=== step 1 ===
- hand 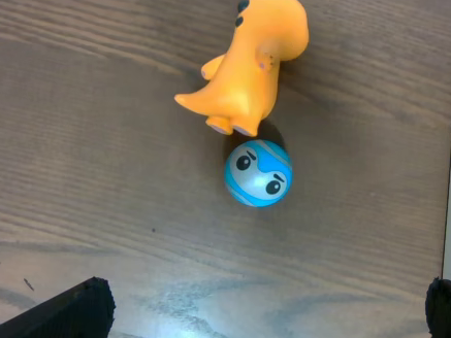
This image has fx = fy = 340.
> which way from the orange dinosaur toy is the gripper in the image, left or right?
right
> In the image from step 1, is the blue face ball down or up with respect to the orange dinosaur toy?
down
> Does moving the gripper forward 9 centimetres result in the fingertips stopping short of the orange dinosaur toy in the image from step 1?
yes
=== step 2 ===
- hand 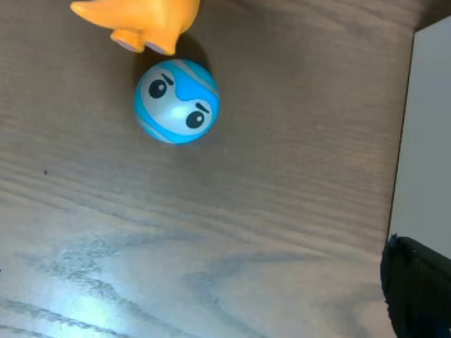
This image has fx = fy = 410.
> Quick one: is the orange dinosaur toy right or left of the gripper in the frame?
left
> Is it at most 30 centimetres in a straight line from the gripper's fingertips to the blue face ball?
yes
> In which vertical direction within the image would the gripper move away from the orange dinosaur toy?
down
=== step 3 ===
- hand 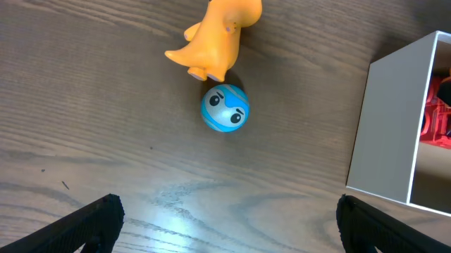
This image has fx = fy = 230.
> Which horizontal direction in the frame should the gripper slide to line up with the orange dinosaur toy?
left
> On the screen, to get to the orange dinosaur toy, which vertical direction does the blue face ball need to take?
up
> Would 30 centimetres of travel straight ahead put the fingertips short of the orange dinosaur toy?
no
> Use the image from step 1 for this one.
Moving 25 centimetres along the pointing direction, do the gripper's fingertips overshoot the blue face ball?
yes
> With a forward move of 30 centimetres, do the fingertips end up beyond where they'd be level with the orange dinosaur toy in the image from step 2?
yes
